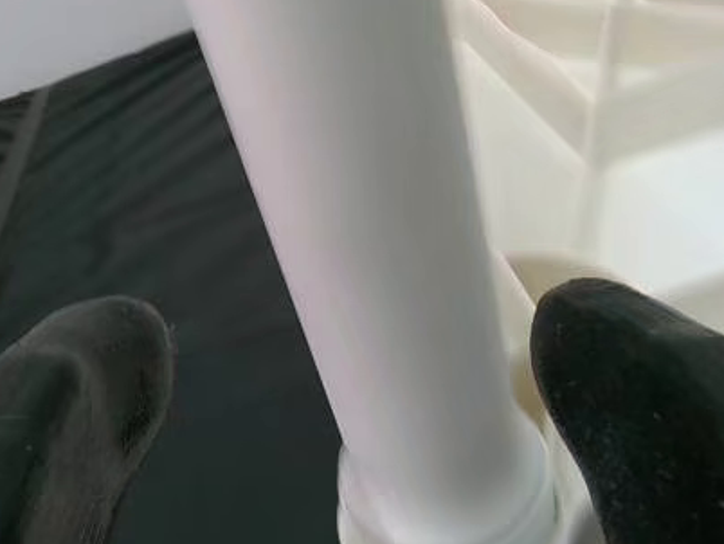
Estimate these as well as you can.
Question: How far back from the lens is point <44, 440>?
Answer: It's roughly 63 millimeters from the lens.

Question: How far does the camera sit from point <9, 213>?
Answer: The camera is 431 millimeters from point <9, 213>.

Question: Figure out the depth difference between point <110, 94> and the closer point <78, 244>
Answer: It's 167 millimeters farther away.

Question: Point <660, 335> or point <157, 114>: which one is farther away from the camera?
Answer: Point <157, 114>, it's more distant.

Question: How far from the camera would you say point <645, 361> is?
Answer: Roughly 77 millimeters.

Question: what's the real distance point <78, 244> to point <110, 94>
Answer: Looks like 211 millimeters.

